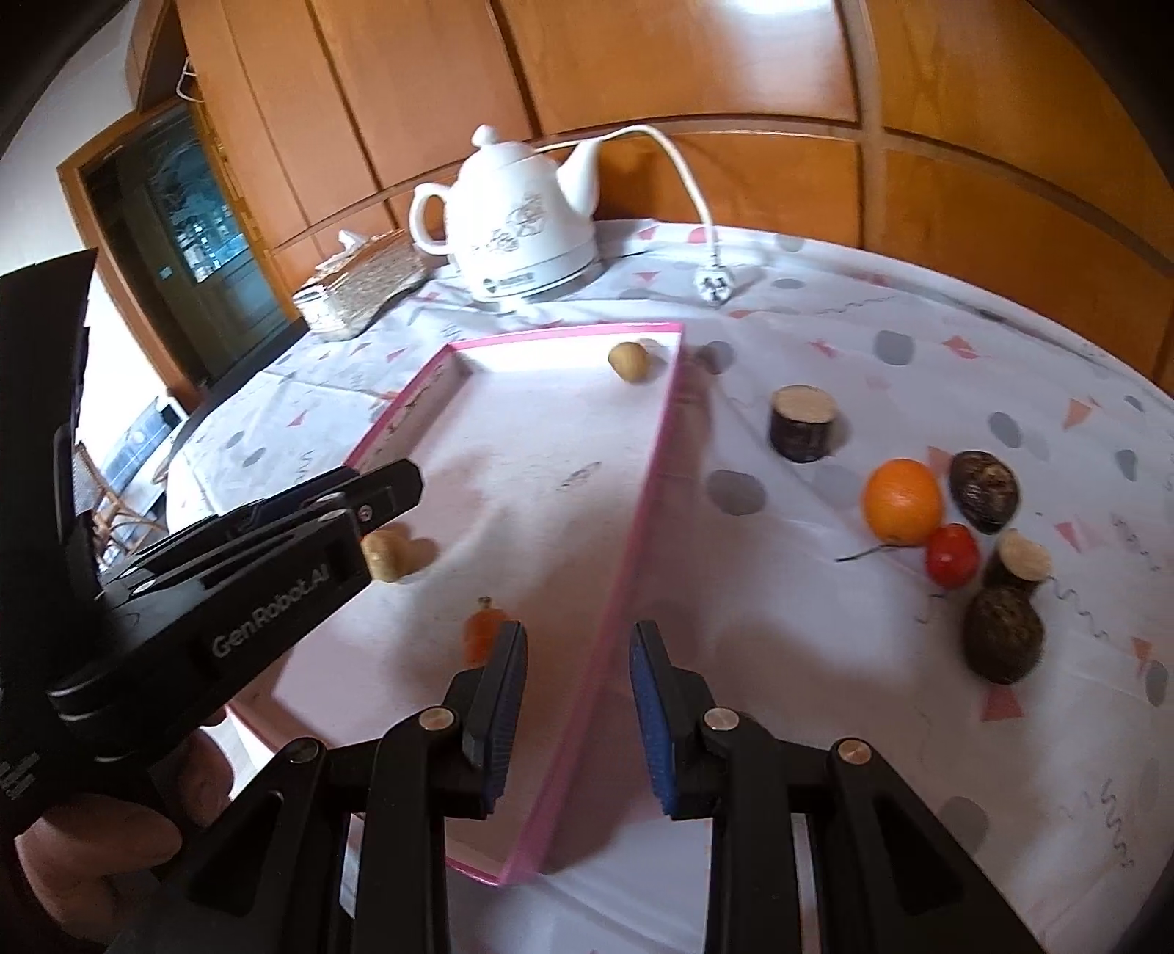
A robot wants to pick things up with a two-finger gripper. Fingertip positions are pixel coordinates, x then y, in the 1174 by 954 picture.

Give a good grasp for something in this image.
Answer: [[751, 420], [848, 442]]

